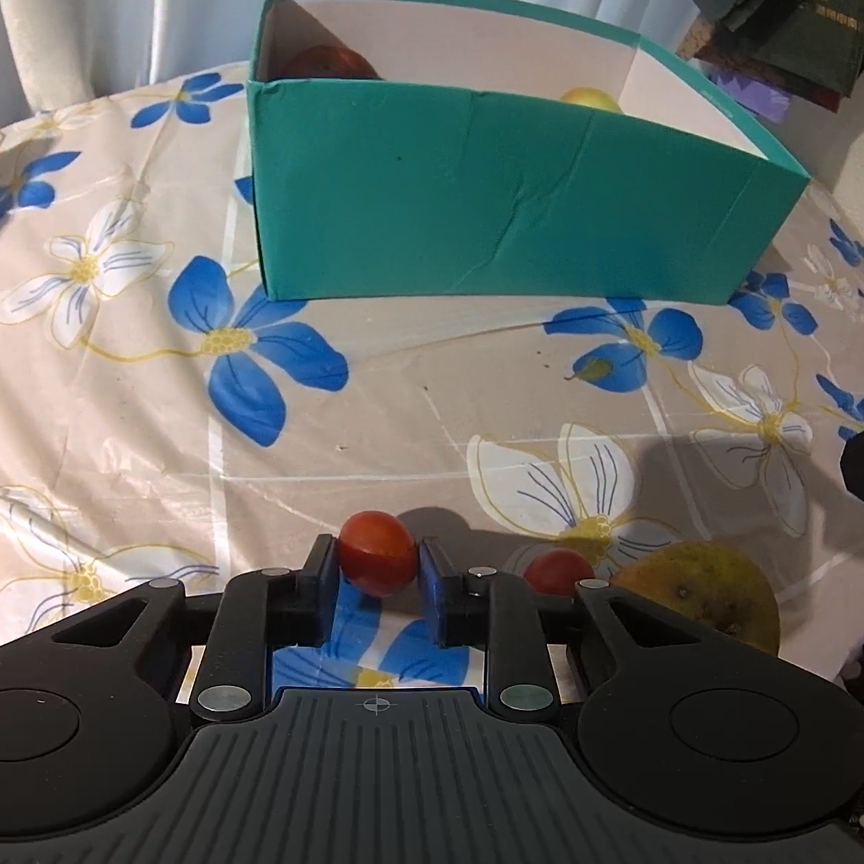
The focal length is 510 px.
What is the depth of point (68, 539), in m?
0.167
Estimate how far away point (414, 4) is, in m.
0.260
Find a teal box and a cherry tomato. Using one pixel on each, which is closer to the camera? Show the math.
Teal box: pixel (450, 173), depth ≈ 17.8 cm
Cherry tomato: pixel (378, 556), depth ≈ 13.7 cm
Comparison: 13.7 < 17.8
Closer to the camera: cherry tomato
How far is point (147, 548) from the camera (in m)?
0.170
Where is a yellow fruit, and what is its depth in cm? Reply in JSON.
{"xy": [595, 98], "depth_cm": 28.6}
